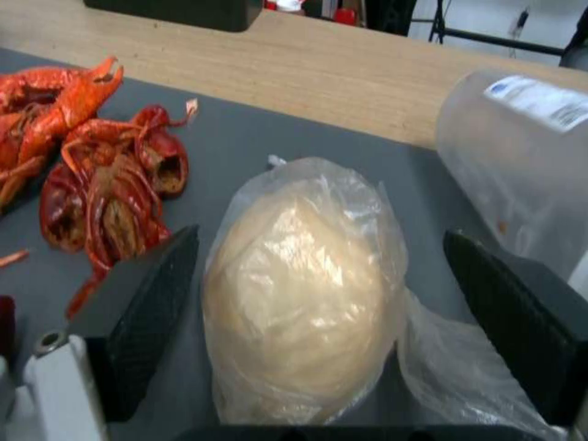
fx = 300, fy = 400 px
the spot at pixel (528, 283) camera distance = 3.3 inches
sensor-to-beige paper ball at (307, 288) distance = 3.9 inches
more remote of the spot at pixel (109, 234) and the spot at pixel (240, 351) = The spot at pixel (109, 234)
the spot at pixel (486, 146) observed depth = 7.1 inches
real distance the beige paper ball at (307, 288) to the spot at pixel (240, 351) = 1.1 inches
